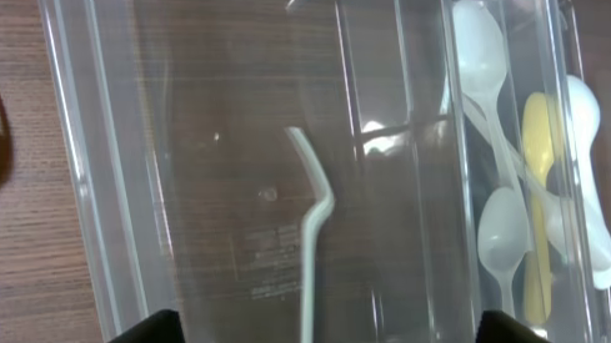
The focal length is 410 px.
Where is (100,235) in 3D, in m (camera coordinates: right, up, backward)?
(-0.106, -0.033, -0.217)

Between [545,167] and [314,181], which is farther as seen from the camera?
[545,167]

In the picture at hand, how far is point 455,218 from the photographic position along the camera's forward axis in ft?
0.853

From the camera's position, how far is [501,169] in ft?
0.843

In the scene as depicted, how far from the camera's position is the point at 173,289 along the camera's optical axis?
0.225 metres

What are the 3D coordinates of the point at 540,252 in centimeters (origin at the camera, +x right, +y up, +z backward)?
(15.9, -5.5, -26.1)

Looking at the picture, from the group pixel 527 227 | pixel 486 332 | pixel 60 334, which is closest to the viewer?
pixel 486 332

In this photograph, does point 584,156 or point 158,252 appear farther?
point 584,156

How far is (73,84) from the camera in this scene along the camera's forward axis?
0.214 meters

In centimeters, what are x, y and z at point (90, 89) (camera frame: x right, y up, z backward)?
(-10.9, 4.2, -21.6)

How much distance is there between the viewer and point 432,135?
25.5cm

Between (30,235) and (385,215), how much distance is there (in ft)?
0.629

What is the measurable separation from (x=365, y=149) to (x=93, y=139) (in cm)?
14.9

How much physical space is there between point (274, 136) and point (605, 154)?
24.8 cm

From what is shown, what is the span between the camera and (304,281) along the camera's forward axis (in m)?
0.240

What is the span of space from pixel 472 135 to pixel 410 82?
53 mm

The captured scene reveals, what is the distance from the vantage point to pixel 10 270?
0.686 ft

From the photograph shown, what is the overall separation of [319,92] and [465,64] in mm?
92

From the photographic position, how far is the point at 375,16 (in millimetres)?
246

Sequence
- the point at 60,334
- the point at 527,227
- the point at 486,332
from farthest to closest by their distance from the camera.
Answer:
1. the point at 527,227
2. the point at 60,334
3. the point at 486,332

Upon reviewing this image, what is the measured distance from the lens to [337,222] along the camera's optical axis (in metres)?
0.244

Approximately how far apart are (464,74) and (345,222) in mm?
118

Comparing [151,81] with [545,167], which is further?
[545,167]
